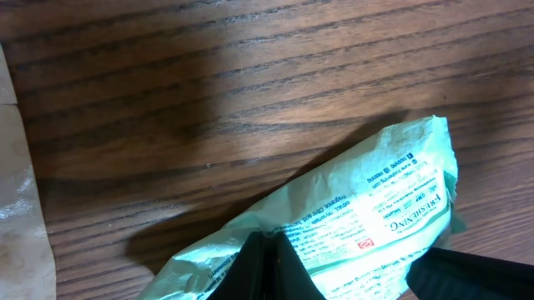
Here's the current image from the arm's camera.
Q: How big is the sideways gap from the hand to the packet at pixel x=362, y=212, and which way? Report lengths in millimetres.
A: right 33 millimetres
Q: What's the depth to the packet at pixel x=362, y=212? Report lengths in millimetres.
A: about 92 millimetres
